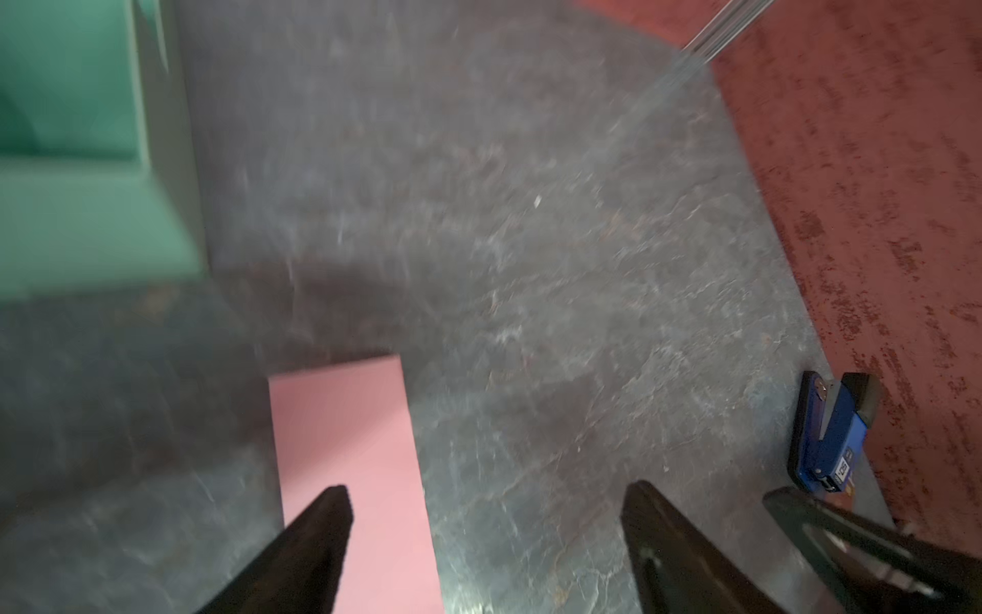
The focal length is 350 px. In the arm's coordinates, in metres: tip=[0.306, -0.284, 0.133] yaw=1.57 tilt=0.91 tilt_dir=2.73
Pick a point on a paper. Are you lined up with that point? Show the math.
Paper: at (345, 452)
Going straight down, the gripper lands at: (389, 465)
Error right in the picture ≈ -0.025 m
Error up in the picture ≈ 0.007 m
Picture right, in the arm's axes = (cos(yaw), sin(yaw)) = (cos(1.57), sin(1.57)) = (0.001, 1.000)
Picture up, in the arm's axes = (-sin(yaw), cos(yaw)) = (-1.000, 0.001)
Move = error right × picture right + error up × picture up = -0.025 × (0.001, 1.000) + 0.007 × (-1.000, 0.001) = (-0.007, -0.025) m
Target = tip + move = (0.306, -0.284) + (-0.007, -0.025) = (0.299, -0.309) m
Distance to move = √((-0.007)² + (-0.025)²) = 0.026 m
Lined up (within 0.02 m)? 0.026 ≥ 0.02, so no
